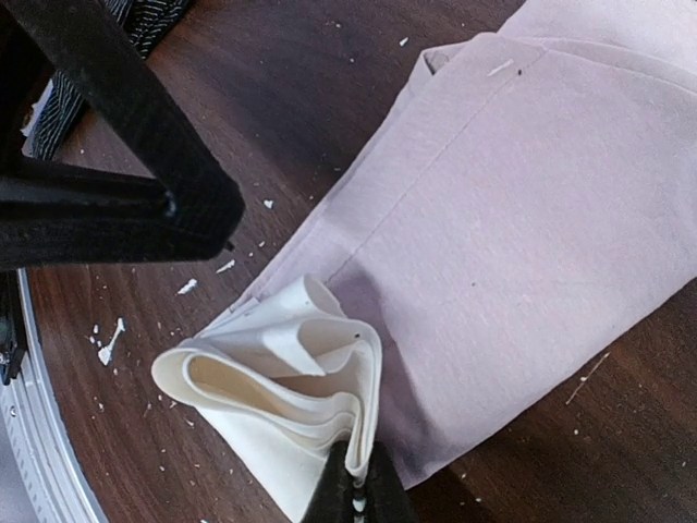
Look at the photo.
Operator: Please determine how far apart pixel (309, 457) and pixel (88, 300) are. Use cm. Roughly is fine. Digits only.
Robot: 17
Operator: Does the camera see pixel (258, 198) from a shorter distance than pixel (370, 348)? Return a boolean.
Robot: false
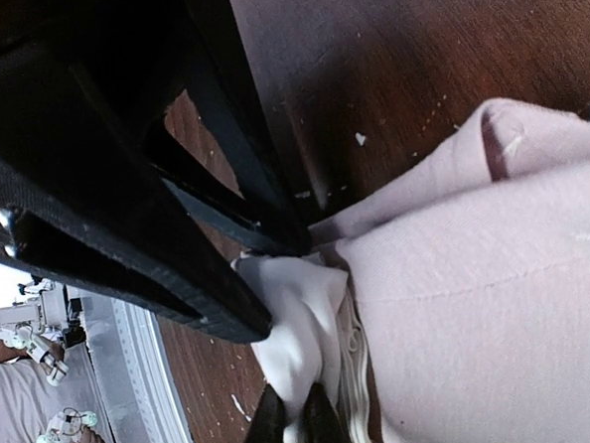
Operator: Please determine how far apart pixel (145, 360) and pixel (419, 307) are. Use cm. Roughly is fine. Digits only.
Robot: 27
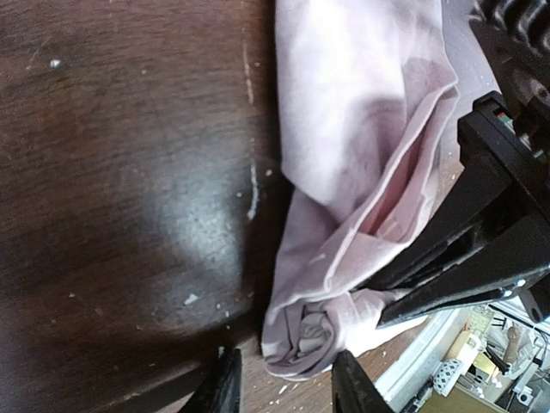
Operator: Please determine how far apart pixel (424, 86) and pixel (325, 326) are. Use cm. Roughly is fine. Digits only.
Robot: 10
